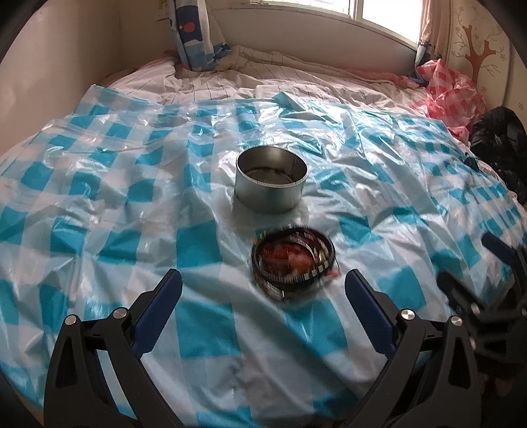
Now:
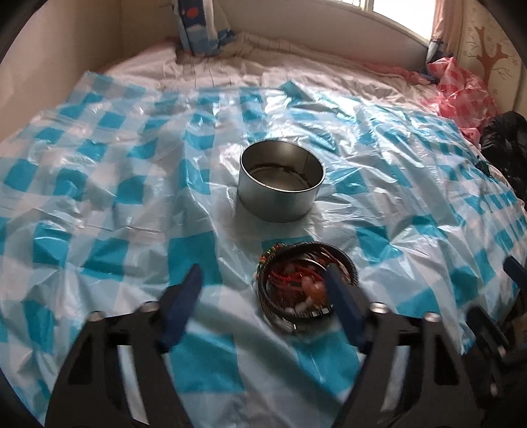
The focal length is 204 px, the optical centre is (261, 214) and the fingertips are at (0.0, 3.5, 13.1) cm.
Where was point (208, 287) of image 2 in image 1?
[209, 265]
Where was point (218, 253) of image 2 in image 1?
[219, 237]
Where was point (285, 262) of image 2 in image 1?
[274, 243]
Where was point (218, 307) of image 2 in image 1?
[219, 278]
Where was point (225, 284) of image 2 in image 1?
[224, 262]
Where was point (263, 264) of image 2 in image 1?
[255, 245]
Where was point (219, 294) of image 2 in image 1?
[220, 269]
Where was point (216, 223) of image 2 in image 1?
[217, 214]
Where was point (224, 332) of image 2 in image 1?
[224, 301]
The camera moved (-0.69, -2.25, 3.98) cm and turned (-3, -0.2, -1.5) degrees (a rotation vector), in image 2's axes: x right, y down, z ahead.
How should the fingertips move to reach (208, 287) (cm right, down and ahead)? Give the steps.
Same point in image 1: (209, 265)
Lens distortion: small
Without the rotation = (209, 265) rotated by (3, 0.2, 1.5) degrees = (209, 252)
Disparity in y = 252 - 287 = -35 px
Pixels from centre = 252 - 214 = 38 px
Depth = (focal length · move down - pixels from centre · move ahead) / disparity = (204 · (-2.25) - 38 · 3.98) / (-35) = (-459 - 151.24) / (-35) = -610.24 / (-35) = 17.4 cm
Right of the camera ≈ -4.9 cm
Down from the camera ≈ 6.7 cm
Offset = (right, down, depth) - fingertips = (-4.9, 6.7, 17.4) - (0.0, 3.5, 13.1) = (-4.9, 3.2, 4.3) cm
Would closing now pinch that exact spot? no
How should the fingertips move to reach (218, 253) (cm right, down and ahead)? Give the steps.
Same point in image 1: (219, 237)
Lens distortion: small
Without the rotation = (219, 237) rotated by (3, 0.2, 1.5) degrees = (219, 225)
Disparity in y = 225 - 253 = -28 px
Pixels from centre = 225 - 214 = 11 px
Depth = (focal length · move down - pixels from centre · move ahead) / disparity = (204 · (-2.25) - 11 · 3.98) / (-28) = (-459 - 43.78) / (-28) = -502.78 / (-28) = 18.0 cm
Right of the camera ≈ -3.9 cm
Down from the camera ≈ 3.6 cm
Offset = (right, down, depth) - fingertips = (-3.9, 3.6, 18.0) - (0.0, 3.5, 13.1) = (-3.9, 0.1, 4.9) cm
Would closing now pinch that exact spot? no
